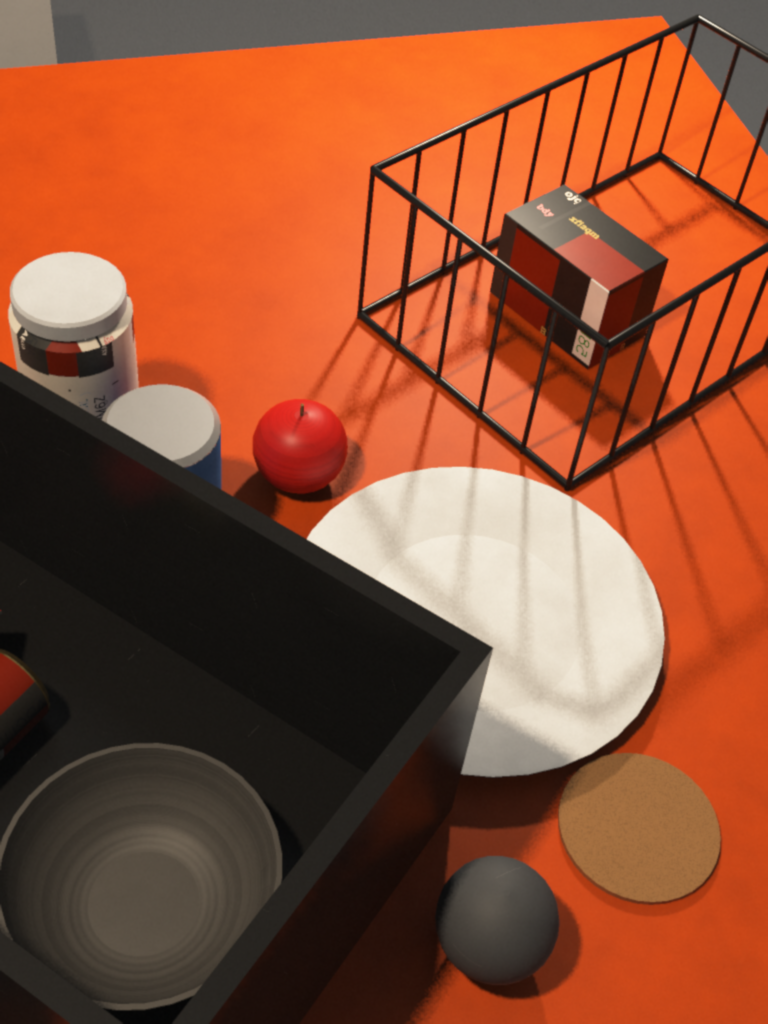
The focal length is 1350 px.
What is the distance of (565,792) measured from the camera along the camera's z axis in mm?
816

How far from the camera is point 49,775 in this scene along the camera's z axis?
0.796 meters

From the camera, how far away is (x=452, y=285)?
96.4cm

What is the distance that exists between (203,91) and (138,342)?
1.134ft

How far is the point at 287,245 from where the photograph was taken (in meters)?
1.131

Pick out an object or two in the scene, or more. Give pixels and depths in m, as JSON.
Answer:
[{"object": "coaster", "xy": [638, 828], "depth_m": 0.805}, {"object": "box", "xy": [578, 271], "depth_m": 1.018}]

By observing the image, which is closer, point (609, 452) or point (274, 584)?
point (274, 584)

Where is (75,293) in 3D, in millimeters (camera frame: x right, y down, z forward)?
(-193, -137, 848)

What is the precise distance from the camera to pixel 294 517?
94.2cm

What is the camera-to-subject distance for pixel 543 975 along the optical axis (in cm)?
74.6

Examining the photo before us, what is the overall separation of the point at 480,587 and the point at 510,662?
62mm

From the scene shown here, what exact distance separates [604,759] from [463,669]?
0.675 ft

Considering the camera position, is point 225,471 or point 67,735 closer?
point 67,735

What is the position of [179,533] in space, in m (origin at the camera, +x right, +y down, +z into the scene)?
(-0.115, 0.012, 0.760)

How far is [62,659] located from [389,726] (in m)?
0.224

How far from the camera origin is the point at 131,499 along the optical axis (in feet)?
2.516

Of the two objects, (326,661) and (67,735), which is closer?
(326,661)

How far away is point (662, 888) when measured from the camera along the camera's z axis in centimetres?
78.1
